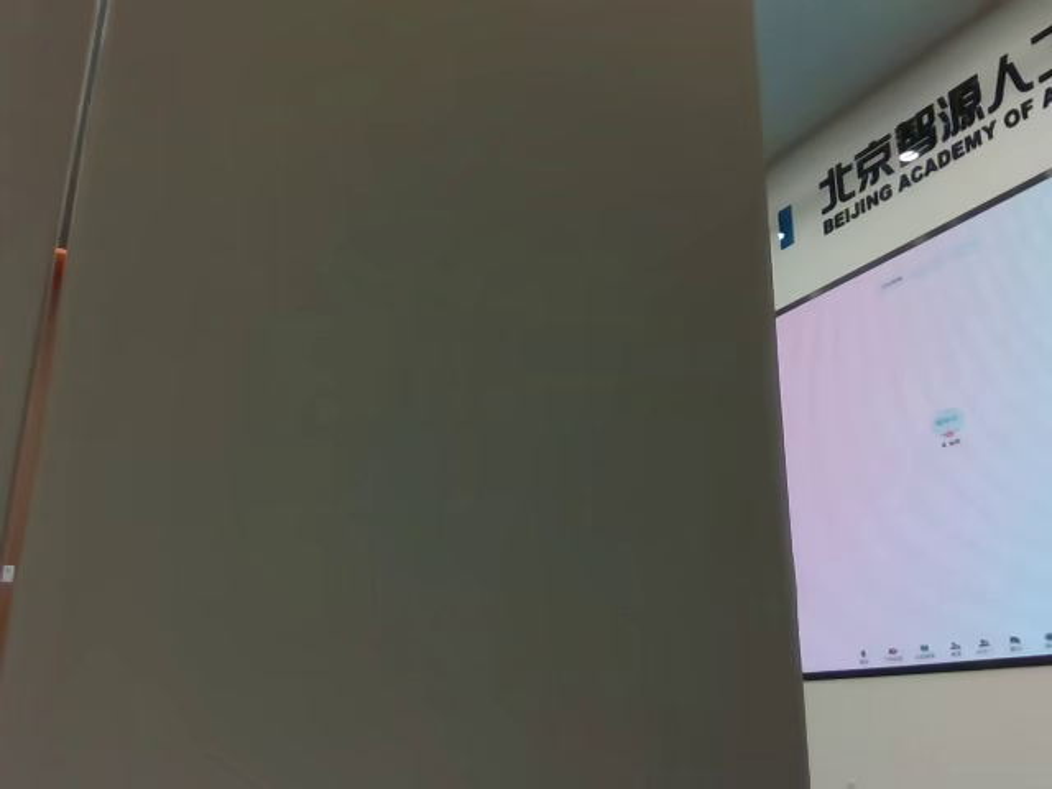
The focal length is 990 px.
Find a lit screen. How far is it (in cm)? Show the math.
Location: (919, 446)
Edge pixels: (914, 249), (914, 669)
Span in pixels = 669 - 249 = 420 px
Physical span ≈ 236.0 cm
Distance = focal length · physical span / span in pixels = 990 · 236.0 / 420 = 556.3 cm
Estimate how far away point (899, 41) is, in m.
5.706
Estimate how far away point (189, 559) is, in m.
0.416
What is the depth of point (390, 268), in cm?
49.4
